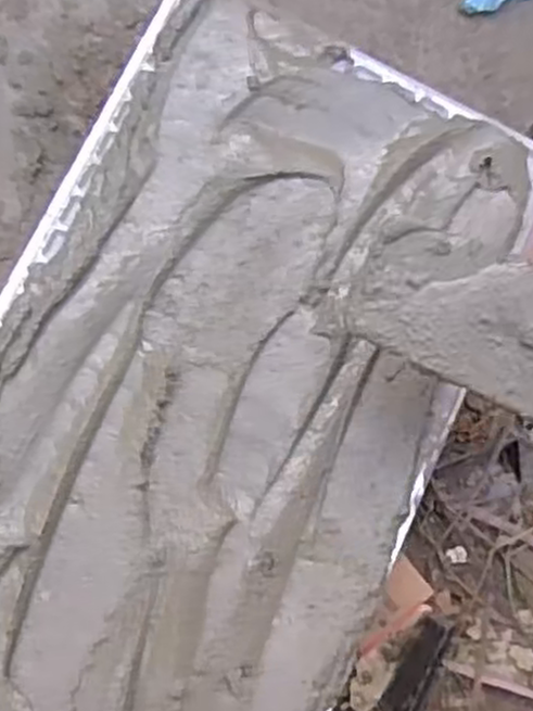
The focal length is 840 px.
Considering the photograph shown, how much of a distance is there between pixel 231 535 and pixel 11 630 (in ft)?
0.472

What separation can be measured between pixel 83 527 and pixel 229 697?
137mm

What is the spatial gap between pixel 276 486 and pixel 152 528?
0.268 ft

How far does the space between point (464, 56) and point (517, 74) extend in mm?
52

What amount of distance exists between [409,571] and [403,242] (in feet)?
1.106

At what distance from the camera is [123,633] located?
1.629 ft

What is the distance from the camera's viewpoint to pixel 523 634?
0.716 meters

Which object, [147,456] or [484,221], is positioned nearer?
[147,456]

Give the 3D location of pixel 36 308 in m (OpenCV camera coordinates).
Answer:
(-0.146, -0.029, 0.528)

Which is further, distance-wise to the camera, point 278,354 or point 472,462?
point 472,462

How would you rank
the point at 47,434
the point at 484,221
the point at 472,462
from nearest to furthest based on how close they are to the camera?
the point at 47,434
the point at 484,221
the point at 472,462

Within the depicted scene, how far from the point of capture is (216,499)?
1.715ft

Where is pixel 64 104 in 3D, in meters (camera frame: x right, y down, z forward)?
(-0.171, -0.210, 0.711)

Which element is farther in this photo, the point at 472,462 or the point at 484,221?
the point at 472,462

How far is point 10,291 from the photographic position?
1.749 feet

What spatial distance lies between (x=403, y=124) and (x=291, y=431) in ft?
0.749

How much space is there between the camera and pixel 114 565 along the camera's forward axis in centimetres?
50.4

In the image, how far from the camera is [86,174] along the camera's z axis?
0.555 m

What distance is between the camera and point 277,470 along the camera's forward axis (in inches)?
20.84

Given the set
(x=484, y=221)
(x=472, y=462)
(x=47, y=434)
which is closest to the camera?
(x=47, y=434)

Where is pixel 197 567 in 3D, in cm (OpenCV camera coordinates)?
(-4.3, 13.1, 50.8)

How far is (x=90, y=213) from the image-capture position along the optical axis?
1.792 feet

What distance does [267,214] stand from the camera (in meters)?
0.564
